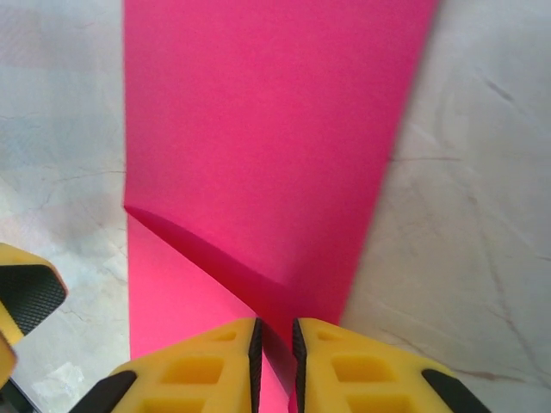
Give the up/down error between the gripper's forward axis and the paper near (259, 129), measured in the wrist camera view.
5.1 cm up

Tell me the sideways offset of the paper near (259, 129) relative to the end effector.
0.5 cm left

How far forward of the tool tip is the paper near (259, 129), along the tool axis?
2.3 cm

